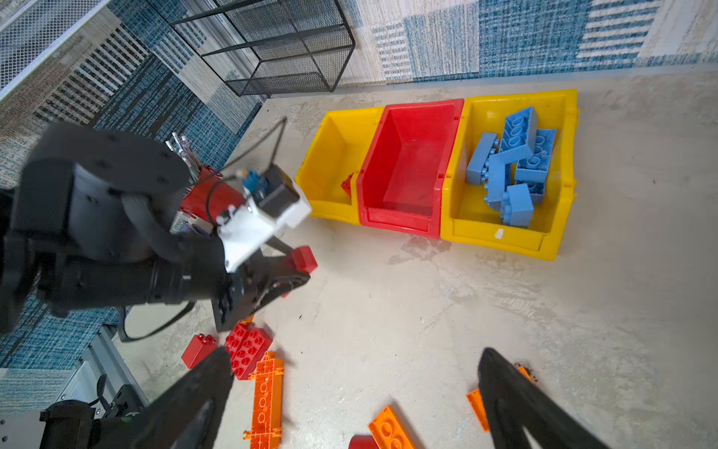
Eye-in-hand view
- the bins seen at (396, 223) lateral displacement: Right 5.7 cm
